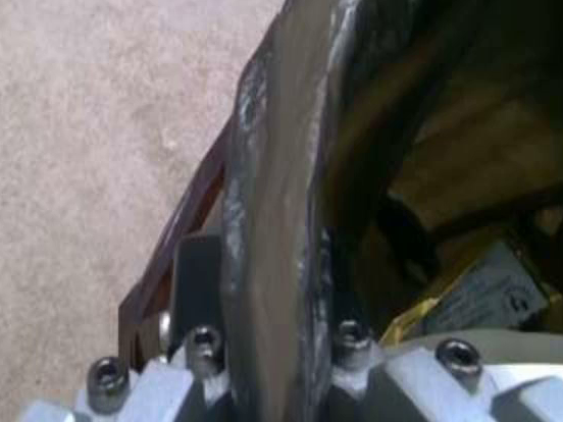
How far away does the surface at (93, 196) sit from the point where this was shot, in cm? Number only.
49.3
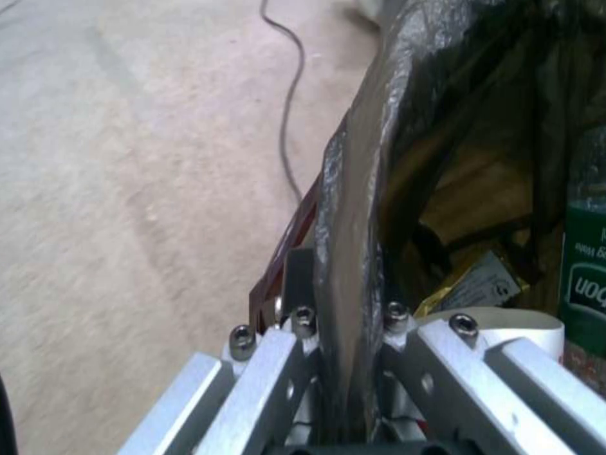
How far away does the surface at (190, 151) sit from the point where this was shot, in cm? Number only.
61.3
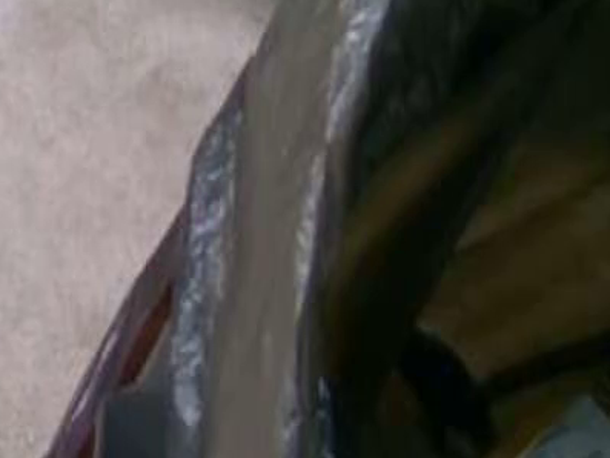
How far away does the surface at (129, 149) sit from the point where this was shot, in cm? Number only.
61.3
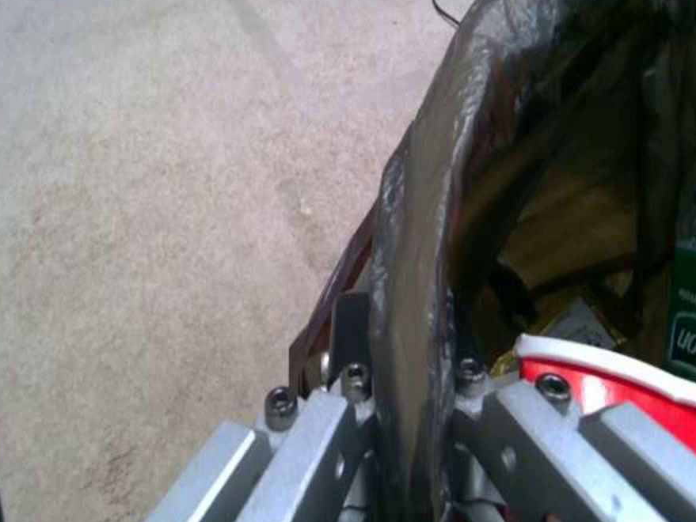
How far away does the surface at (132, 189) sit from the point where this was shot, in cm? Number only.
57.2
